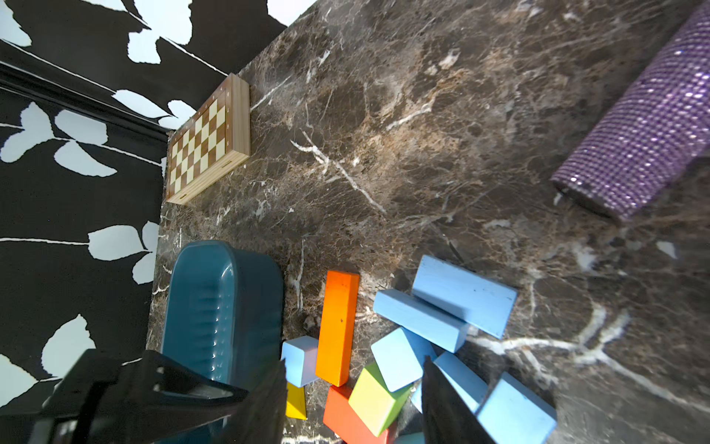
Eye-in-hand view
Operator: If the image were spun half a turn in its own plane, would the blue brick near (469, 296) lie to the right or left of the orange brick near (341, 282)?
[A] left
[B] right
Robot: [A]
Operator: If one sentence says the blue brick near (469, 296) is not left of centre and another says the blue brick near (469, 296) is not right of centre, which sentence is wrong, the second or the first?
[A] the first
[B] the second
Robot: [B]
